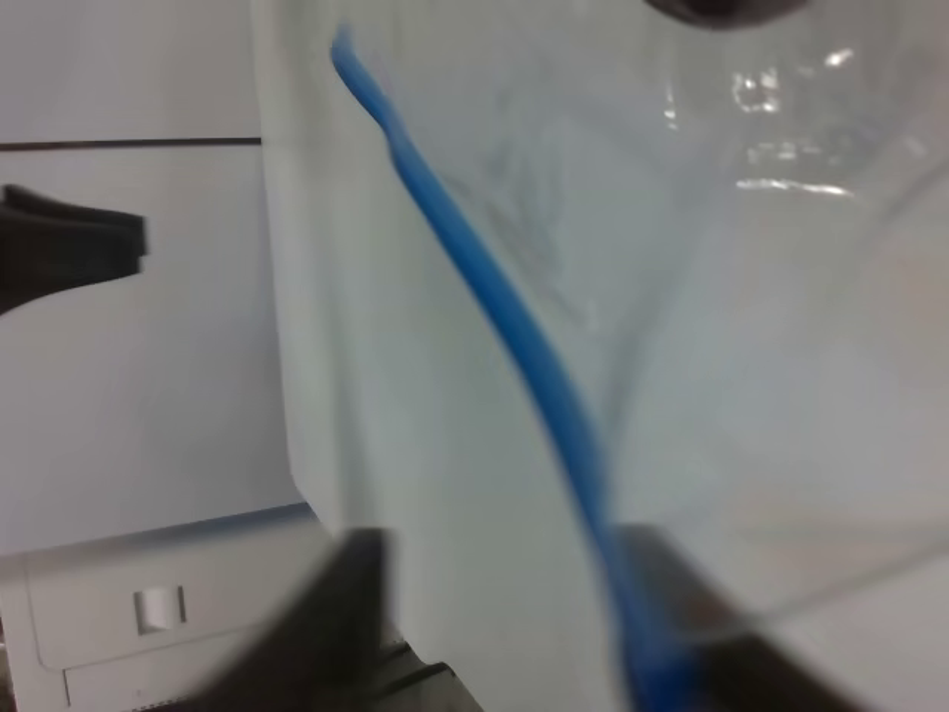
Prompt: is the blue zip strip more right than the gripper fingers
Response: yes

